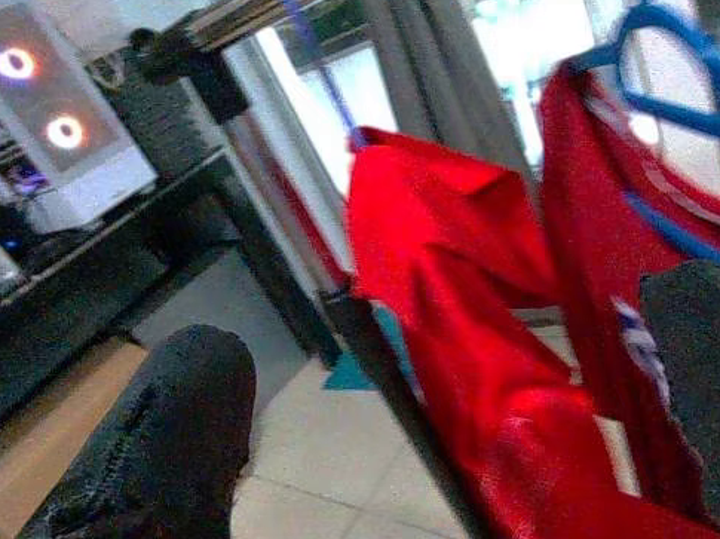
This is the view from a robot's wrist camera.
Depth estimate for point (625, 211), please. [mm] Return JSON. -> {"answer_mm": 267}
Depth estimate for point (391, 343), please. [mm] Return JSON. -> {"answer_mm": 417}
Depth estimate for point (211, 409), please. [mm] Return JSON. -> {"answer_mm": 82}
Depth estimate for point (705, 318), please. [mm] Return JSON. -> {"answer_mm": 83}
